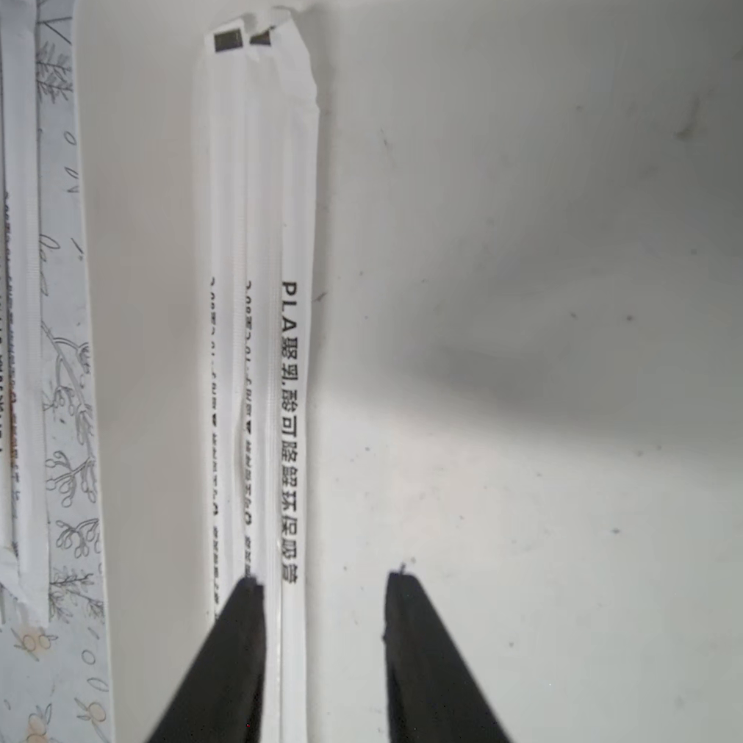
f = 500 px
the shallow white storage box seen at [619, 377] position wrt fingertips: 76 mm to the right, then 18 mm up, then 47 mm forward
